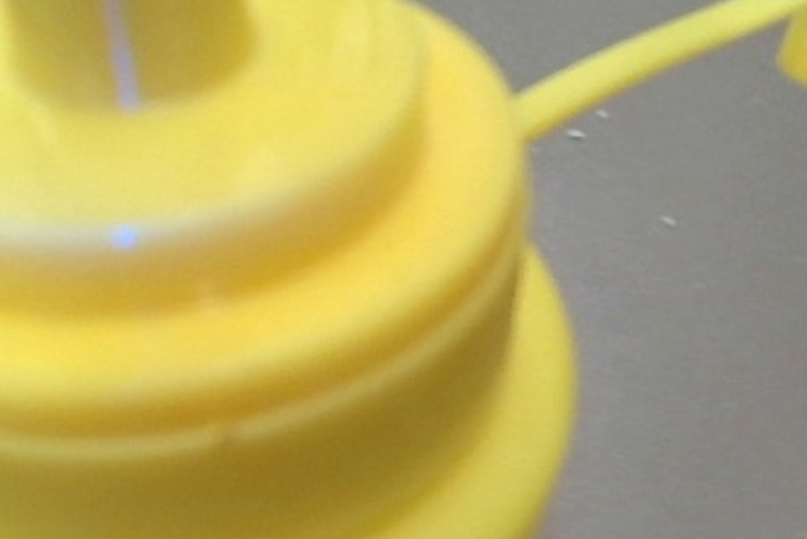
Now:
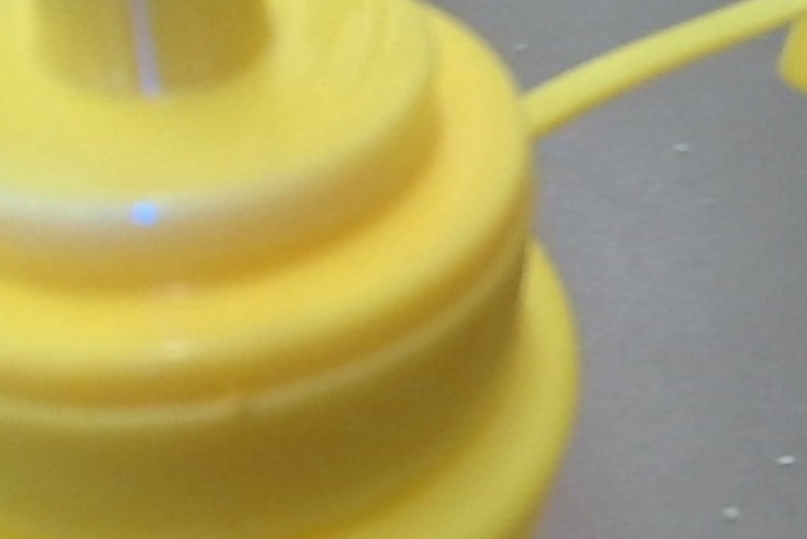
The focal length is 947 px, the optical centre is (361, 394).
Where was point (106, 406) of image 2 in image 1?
moved
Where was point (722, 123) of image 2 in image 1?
[711, 194]
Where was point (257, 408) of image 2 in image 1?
moved
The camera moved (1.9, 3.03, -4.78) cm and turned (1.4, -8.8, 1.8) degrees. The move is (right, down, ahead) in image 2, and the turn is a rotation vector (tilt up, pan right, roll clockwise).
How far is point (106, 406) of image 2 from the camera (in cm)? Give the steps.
Match in image 1: it moved, so can't triangulate
Estimated depth ≈ 7.3 cm
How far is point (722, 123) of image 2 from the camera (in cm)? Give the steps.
Match in image 1: (711, 194)
Lens distortion: small
Without the rotation = (711, 194) rotated by (-1.4, 8.8, -1.8) degrees = (879, 191)
Shift in x = 879 - 722 = 157 px
Pixels from centre = 879 - 361 = 518 px
Depth = (focal length * move right - pixels from centre * move ahead) / shift = (947 * 1.9 - 518 * (-4.78)) / 157 = (1799.3 - (-2476.04)) / 157 = 4275.34 / 157 = 27.2 cm
